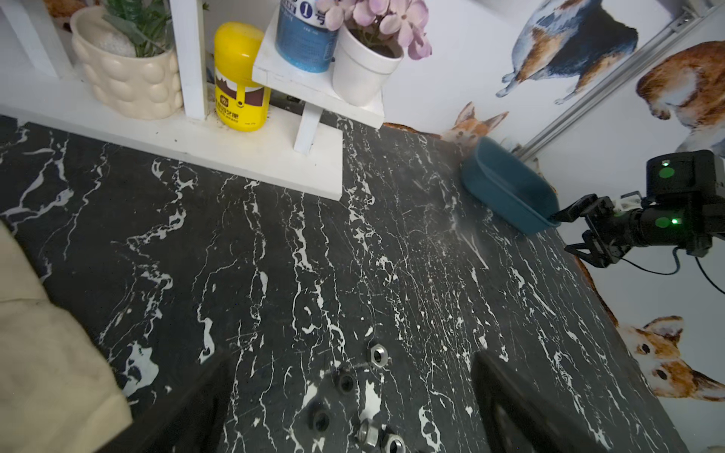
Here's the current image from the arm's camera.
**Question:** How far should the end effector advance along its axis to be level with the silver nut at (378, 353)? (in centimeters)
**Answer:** Approx. 15.4 centimeters

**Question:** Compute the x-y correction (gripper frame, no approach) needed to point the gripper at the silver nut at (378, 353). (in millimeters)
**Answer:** 31 millimeters to the right, then 197 millimeters down

